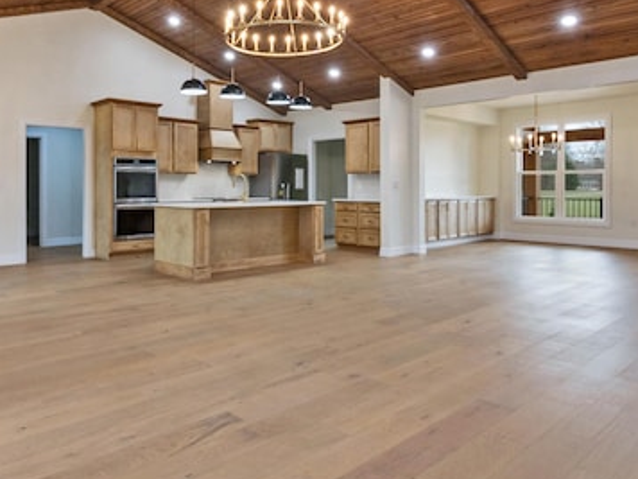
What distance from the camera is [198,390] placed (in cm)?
310

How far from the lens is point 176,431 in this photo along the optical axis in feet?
8.46

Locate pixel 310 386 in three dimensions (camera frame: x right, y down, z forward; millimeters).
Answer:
(-61, 829, 3205)

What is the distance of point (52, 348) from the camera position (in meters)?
3.76

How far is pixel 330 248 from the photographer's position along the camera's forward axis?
1024 centimetres

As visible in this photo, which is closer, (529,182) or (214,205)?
(214,205)

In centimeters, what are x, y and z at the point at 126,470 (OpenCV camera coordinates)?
(-78, 93, 221)

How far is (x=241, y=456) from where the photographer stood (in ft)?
7.79

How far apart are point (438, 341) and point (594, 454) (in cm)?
167

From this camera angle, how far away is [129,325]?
4425 millimetres

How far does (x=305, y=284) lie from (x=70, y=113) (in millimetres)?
4966

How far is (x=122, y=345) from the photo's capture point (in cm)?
388

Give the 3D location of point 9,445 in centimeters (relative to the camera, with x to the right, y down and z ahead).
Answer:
(-138, 92, 237)

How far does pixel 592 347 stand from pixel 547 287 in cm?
235

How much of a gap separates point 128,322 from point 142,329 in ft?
0.95

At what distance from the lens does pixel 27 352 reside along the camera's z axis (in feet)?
12.0

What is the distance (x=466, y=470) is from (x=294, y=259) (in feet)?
19.5

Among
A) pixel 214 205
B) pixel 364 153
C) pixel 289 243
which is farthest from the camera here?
pixel 364 153

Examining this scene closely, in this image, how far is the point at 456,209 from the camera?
11.1 meters

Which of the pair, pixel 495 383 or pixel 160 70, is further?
pixel 160 70

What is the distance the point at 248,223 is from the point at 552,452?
5485 mm

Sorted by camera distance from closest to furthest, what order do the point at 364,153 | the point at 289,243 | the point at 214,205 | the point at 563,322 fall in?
the point at 563,322 → the point at 214,205 → the point at 289,243 → the point at 364,153

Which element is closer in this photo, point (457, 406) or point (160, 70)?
point (457, 406)
